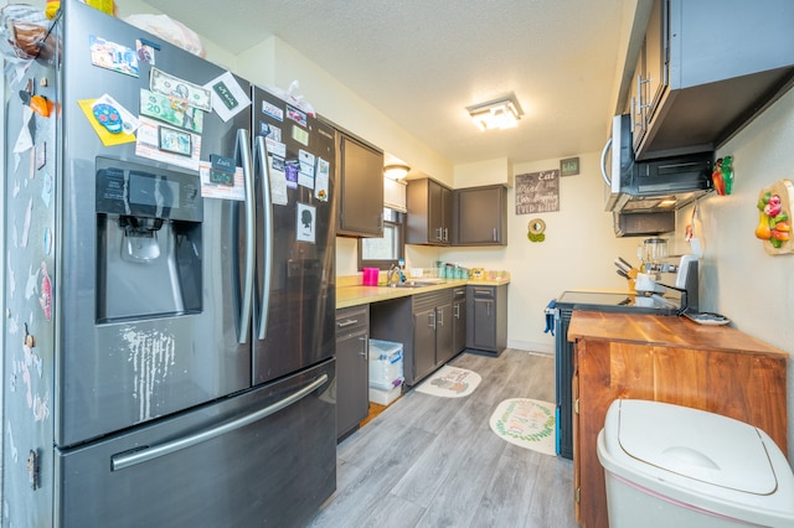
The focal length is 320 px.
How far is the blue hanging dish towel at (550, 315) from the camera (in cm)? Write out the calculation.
Endpoints: (553, 299), (550, 334)
Actual span: about 24.8 cm
Apparent span = sqrt((553 - 550)^2 + (334 - 299)^2) = 35 px
Depth = focal length * actual span / apparent span = 320 * 24.8 / 35 = 226.7 cm
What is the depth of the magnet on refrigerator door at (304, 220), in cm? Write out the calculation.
Endpoints: (306, 204), (305, 242)
Actual span: about 15.4 cm
Apparent span = sqrt((306 - 305)^2 + (242 - 204)^2) = 38 px
Depth = focal length * actual span / apparent span = 320 * 15.4 / 38 = 129.7 cm
